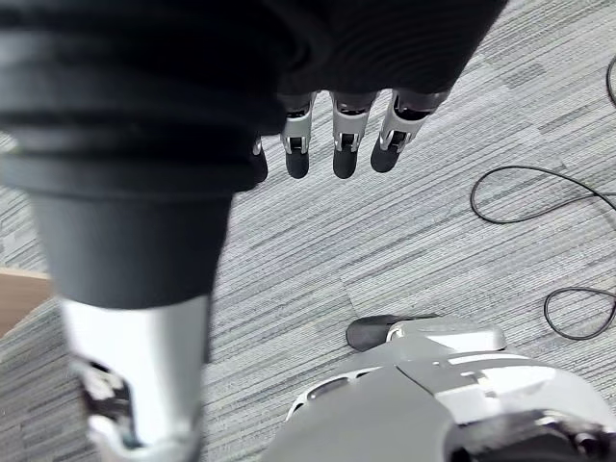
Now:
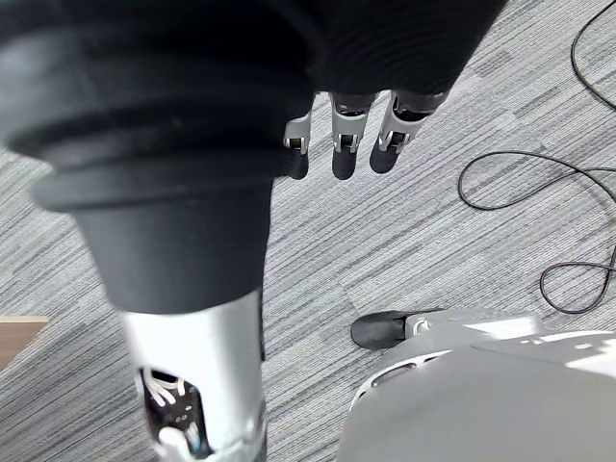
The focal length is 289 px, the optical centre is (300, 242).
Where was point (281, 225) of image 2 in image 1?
[291, 215]
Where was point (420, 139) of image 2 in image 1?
[438, 144]
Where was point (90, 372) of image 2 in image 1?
hidden
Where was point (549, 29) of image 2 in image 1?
[586, 45]
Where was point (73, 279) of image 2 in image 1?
hidden
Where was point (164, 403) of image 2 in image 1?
moved
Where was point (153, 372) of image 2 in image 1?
moved
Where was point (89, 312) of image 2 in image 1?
hidden
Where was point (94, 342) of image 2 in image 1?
hidden
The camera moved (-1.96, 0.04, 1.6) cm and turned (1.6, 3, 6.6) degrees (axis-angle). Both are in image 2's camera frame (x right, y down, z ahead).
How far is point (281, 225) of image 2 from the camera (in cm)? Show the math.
In image 1: (291, 215)
Lens distortion: small
Corrected for the turn = (291, 215) rotated by (-1.6, -3, -6.6) degrees = (273, 225)
Shift in x = 273 - 281 = -8 px, too small to triangulate
Estimated depth: about 68.4 cm
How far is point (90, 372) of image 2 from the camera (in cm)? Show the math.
In image 1: hidden, so can't triangulate
Estimated depth: about 74.2 cm
